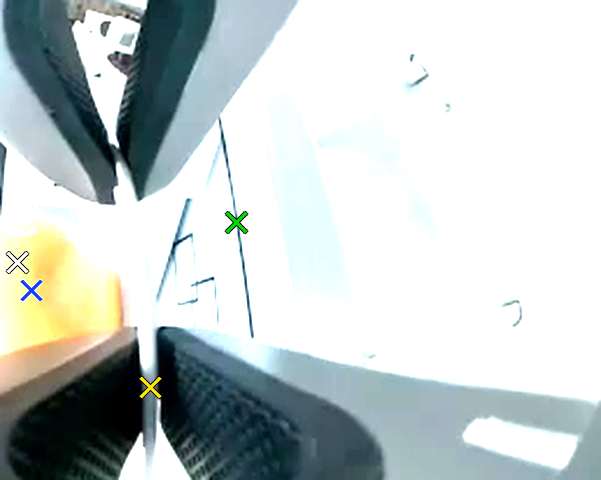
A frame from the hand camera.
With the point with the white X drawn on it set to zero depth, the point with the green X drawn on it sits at 12.8 inches.
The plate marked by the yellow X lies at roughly 3.2 inches from the camera.
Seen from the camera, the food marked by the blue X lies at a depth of 3.1 inches.
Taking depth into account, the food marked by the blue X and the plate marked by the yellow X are 1.7 inches apart.
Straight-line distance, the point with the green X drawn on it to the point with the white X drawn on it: 12.8 inches.
